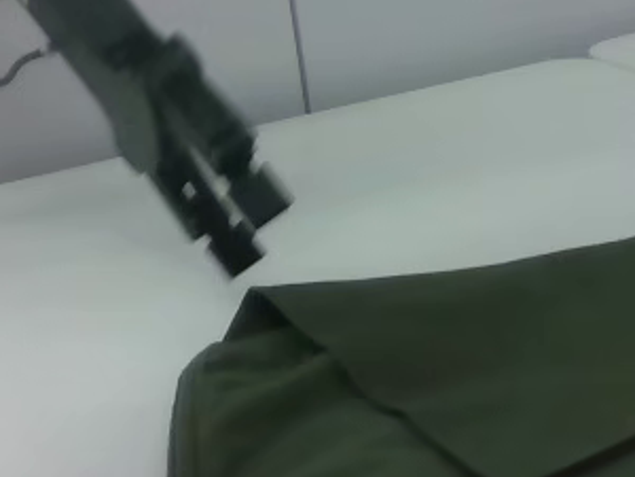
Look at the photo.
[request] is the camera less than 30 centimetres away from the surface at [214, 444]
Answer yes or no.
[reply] No
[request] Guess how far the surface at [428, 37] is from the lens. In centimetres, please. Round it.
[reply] About 91 centimetres.
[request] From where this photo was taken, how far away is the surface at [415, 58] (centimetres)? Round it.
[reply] About 91 centimetres from the camera.
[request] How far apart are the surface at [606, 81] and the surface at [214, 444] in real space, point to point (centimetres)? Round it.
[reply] 48 centimetres or so.
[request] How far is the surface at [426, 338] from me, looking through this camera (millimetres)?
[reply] Roughly 497 millimetres.
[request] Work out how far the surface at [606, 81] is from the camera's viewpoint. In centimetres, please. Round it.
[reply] Close to 83 centimetres.
